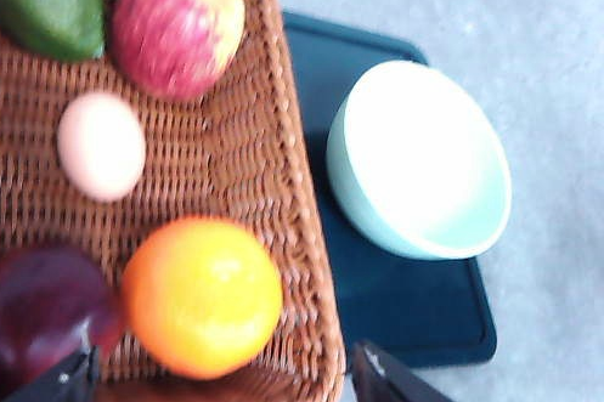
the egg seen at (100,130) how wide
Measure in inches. 1.7
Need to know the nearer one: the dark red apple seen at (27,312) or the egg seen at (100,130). dark red apple
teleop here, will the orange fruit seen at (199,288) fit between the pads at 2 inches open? No.
